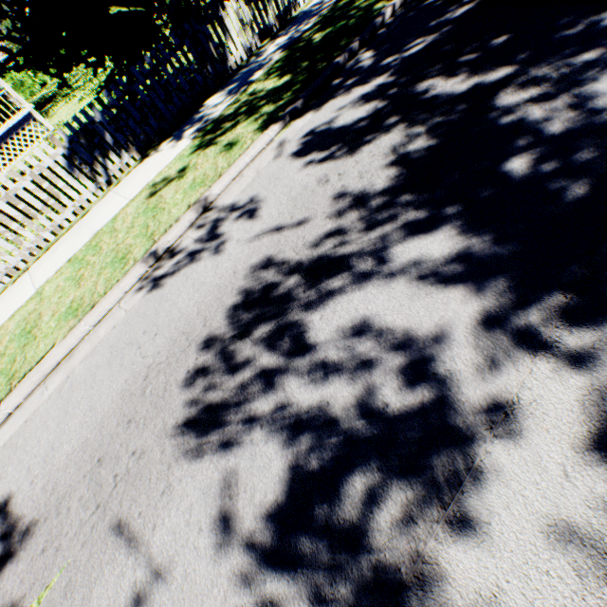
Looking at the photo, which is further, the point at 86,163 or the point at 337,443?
the point at 86,163

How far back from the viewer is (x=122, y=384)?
336 cm

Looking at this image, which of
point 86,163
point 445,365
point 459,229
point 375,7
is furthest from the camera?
point 86,163

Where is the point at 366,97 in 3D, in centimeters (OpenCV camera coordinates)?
(93, -305, 448)

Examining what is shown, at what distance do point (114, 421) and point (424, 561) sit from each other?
118 inches

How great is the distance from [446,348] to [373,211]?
1.67 metres

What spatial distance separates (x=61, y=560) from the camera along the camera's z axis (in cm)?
254

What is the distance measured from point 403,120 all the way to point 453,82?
800 millimetres

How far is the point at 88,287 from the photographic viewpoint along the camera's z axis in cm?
459

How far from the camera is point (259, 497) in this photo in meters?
2.17

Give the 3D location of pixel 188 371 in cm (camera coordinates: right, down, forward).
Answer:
(-117, 69, 307)

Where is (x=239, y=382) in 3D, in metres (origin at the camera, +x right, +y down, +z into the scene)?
(-0.58, 0.72, 2.75)

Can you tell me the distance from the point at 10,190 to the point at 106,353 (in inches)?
175

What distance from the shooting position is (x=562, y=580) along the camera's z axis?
4.71ft

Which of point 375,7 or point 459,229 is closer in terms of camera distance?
point 459,229

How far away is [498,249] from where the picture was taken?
2422 millimetres

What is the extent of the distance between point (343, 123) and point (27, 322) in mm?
5713

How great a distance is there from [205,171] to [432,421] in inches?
196

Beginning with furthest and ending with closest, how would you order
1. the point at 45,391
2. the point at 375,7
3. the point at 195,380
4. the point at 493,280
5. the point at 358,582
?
the point at 375,7 → the point at 45,391 → the point at 195,380 → the point at 493,280 → the point at 358,582

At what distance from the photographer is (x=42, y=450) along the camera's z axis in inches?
131

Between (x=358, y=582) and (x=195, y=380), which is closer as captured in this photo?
(x=358, y=582)

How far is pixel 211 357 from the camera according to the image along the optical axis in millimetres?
3047

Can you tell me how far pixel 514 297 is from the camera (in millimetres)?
2186
